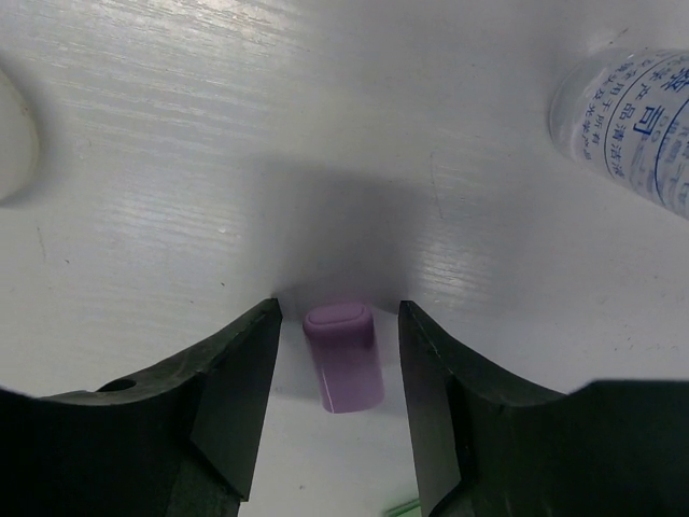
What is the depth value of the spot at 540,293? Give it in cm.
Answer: 15 cm
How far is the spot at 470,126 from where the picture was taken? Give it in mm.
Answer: 123 mm
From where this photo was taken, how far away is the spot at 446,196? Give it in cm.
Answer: 13 cm
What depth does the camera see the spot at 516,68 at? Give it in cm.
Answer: 12 cm
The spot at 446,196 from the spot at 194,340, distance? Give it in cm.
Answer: 10 cm
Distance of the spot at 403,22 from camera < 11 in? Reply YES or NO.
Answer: YES
